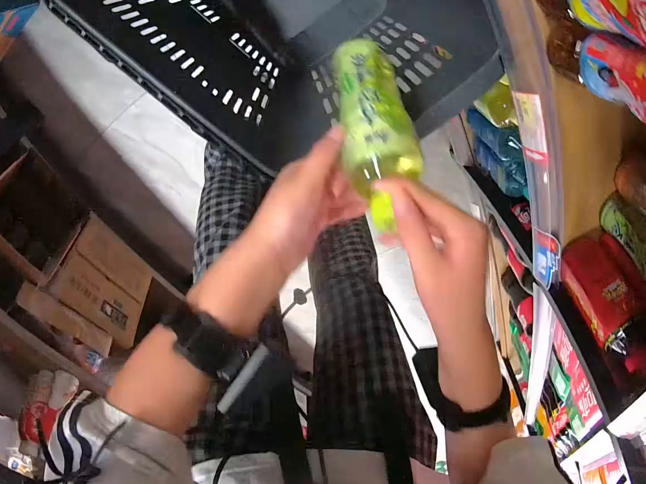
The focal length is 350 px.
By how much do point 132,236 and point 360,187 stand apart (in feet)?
2.732

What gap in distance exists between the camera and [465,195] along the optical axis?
35.72 inches

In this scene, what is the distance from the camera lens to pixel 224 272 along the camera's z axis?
23.5 centimetres

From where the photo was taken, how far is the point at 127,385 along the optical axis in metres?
0.203

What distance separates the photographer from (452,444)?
0.840ft

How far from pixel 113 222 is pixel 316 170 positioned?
0.834 m

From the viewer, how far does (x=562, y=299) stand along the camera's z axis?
446 mm

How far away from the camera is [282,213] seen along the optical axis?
24.4cm

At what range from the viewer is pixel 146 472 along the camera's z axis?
0.565 feet

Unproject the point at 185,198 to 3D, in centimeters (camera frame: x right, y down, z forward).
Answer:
(-37.4, -12.1, 88.7)

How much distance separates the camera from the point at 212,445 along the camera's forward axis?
1.042 feet

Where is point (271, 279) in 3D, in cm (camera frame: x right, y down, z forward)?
(-3.8, 2.7, 24.9)

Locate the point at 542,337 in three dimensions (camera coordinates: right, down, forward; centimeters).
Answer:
(49.4, 21.1, 64.1)

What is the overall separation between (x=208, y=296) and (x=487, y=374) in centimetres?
21.6

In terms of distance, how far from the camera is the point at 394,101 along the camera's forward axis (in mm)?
263
